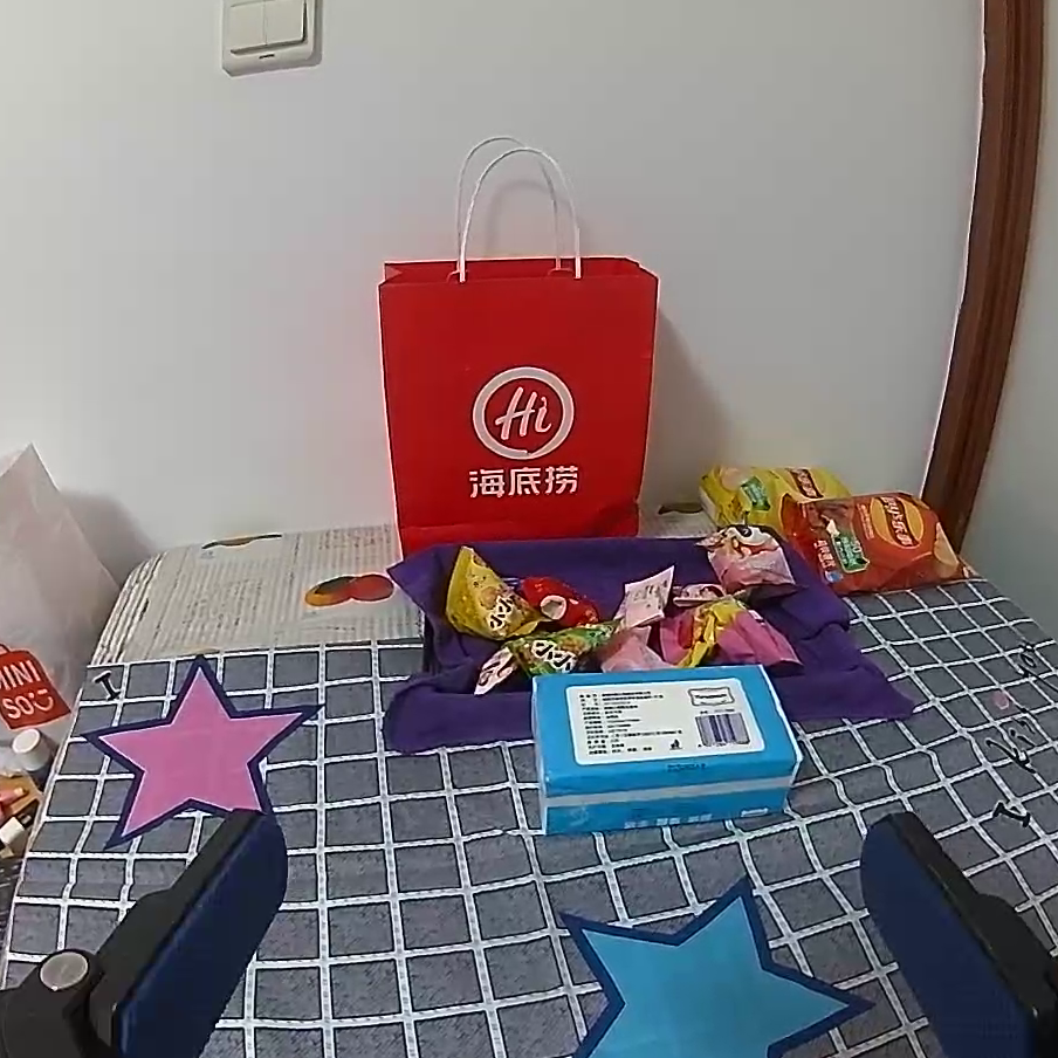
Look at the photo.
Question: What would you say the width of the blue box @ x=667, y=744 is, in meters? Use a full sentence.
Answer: The width of the blue box @ x=667, y=744 is 0.096 m.

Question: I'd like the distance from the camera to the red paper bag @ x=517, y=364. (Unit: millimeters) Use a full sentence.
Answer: Seen from the camera, the red paper bag @ x=517, y=364 lies at a depth of 553 mm.

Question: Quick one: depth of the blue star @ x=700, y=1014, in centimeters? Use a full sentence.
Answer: The blue star @ x=700, y=1014 sits 32.4 cm from the camera.

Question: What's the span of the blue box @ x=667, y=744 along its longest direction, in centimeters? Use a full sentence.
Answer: The object referred to as the blue box @ x=667, y=744 is roughly 15.6 cm long.

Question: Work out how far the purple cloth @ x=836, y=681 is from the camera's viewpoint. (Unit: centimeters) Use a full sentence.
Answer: The range from the camera to the purple cloth @ x=836, y=681 is 50.2 cm.

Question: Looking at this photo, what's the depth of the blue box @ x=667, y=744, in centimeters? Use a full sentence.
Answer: From the lens, the blue box @ x=667, y=744 is about 41.3 cm away.

